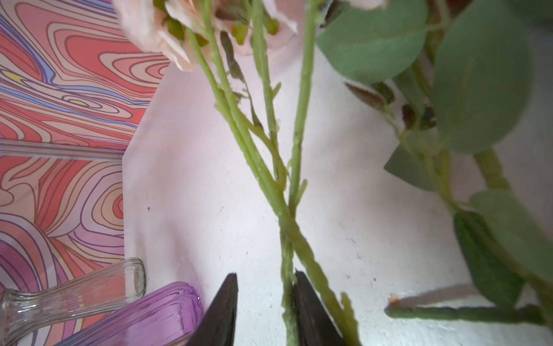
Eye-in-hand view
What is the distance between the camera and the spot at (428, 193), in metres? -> 0.101m from the camera.
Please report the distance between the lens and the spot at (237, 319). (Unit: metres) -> I'd say 0.212m.
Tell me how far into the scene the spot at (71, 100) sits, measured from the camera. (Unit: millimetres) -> Maybe 492mm.
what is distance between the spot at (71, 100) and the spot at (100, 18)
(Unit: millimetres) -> Approximately 268mm.
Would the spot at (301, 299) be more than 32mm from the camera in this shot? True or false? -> true
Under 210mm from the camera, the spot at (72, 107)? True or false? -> false
